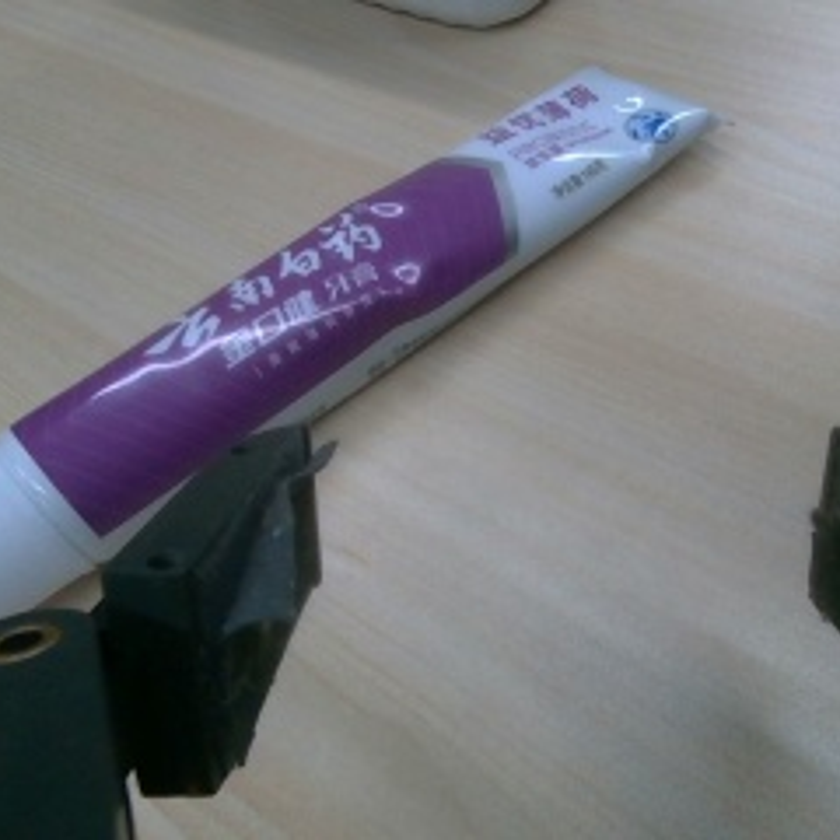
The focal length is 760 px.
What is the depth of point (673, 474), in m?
0.152
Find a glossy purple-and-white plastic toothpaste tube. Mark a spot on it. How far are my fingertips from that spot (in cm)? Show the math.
Where the fingertips would meet: pixel (555, 464), depth: about 11.2 cm
Glossy purple-and-white plastic toothpaste tube: pixel (29, 516), depth: about 12.9 cm
Forward = object depth - fingertip depth = 12.9 - 11.2 = 1.7 cm
Right of the fingertips: about -8.8 cm
Down from the fingertips: about 1.0 cm
Straight-line distance = sqrt(forward^2 + right^2 + down^2) = sqrt(1.7^2 + (-8.8)^2 + 1.0^2) = 9.0 cm
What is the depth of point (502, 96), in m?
0.223
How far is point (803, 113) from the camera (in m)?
0.209
